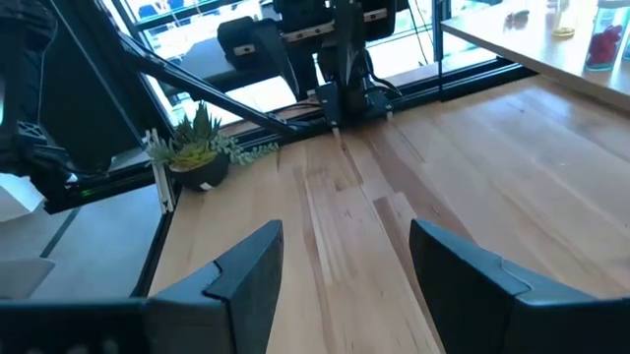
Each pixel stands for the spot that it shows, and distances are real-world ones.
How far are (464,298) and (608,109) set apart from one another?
583mm

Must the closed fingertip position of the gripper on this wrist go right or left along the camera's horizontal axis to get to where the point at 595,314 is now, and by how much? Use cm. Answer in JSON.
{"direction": "right", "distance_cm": 2.7}

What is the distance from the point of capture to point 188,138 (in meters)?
0.547

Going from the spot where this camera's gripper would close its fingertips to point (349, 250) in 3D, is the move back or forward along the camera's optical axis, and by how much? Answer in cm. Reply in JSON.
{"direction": "forward", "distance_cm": 27.8}

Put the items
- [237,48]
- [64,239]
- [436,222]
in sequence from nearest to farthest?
[237,48] → [436,222] → [64,239]

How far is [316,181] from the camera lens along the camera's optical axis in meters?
0.510

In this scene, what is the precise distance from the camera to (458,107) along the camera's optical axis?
0.585m

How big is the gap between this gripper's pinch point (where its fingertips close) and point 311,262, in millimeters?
290

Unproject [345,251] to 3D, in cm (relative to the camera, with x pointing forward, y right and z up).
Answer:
(38.7, 2.9, -9.0)

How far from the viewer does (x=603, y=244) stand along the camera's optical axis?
0.316 meters

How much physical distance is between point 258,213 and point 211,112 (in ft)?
0.705

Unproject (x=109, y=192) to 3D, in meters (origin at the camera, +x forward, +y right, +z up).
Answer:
(0.628, -0.420, -0.031)

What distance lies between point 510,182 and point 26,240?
2.738m

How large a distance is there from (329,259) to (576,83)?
31.3 cm

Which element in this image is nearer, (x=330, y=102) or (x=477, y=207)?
(x=477, y=207)

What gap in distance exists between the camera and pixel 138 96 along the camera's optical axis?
1.735ft

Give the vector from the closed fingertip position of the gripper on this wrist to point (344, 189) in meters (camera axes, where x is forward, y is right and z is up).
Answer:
(0.369, 0.024, 0.000)

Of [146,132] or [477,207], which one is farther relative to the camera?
[146,132]

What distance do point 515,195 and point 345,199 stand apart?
0.714ft

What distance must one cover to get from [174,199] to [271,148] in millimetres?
194

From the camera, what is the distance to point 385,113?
60.3 centimetres

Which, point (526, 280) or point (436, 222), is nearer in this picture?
point (526, 280)

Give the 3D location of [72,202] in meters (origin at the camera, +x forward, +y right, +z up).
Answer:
(0.625, -0.493, -0.050)

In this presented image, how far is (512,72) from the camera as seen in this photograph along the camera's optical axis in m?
0.609

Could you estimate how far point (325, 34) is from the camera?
350 millimetres

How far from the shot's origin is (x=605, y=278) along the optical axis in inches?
11.43

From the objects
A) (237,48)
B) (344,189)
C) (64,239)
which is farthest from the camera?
(64,239)
